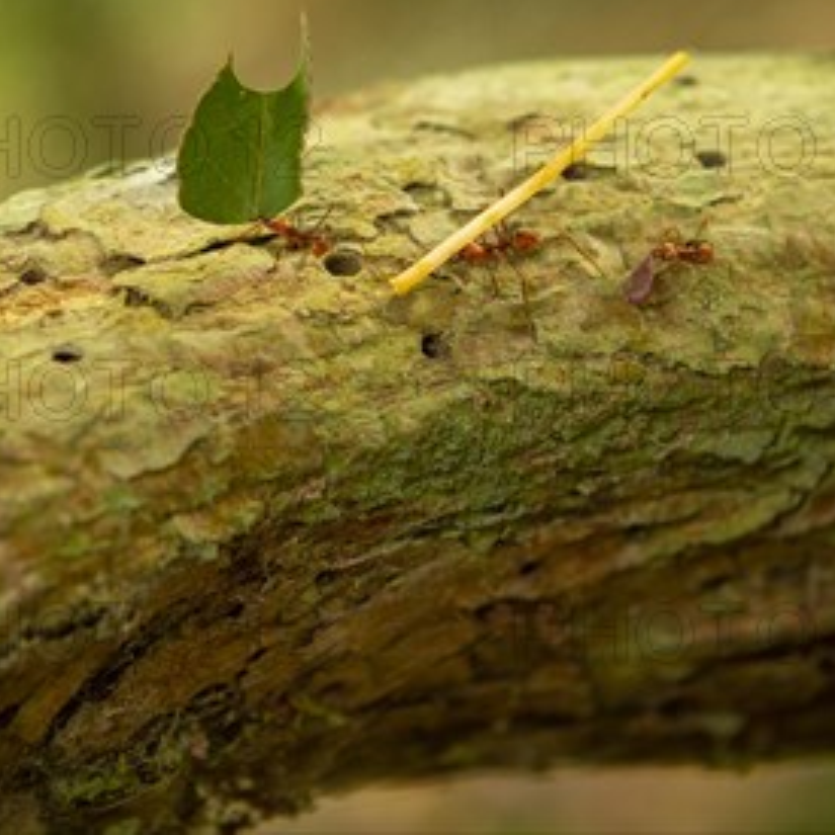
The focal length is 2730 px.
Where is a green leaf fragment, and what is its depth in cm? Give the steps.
Location: (244, 150)
Edge pixels: (207, 220), (302, 47)
Span in the image = √((302 − 207)² + (220 − 47)²) = 197 px
Real span ≈ 1.3 cm
Distance = focal length × real span ÷ span in the image = 2730 × 1.3 ÷ 197 = 18.0 cm
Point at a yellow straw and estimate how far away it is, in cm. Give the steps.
Location: (535, 180)
Edge pixels: (396, 293), (687, 56)
Span in the image = √((687 − 396)² + (293 − 56)²) = 375 px
Real span ≈ 2.5 cm
Distance = focal length × real span ÷ span in the image = 2730 × 2.5 ÷ 375 = 18.2 cm
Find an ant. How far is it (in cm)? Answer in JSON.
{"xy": [517, 247], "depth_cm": 18.2}
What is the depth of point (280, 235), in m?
0.179
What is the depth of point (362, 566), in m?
0.175
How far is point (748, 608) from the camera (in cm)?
18.7
